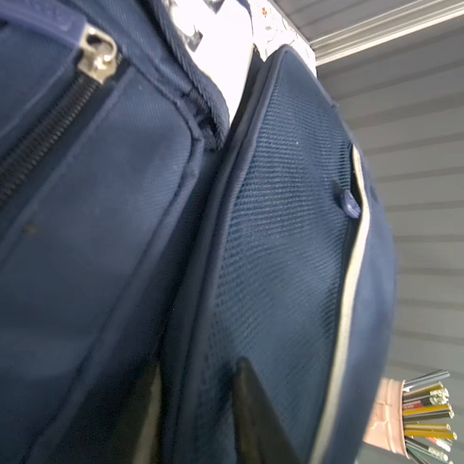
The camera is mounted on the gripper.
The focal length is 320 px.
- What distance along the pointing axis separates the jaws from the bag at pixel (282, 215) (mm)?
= 57
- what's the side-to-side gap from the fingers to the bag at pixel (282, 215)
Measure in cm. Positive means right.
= 3.9
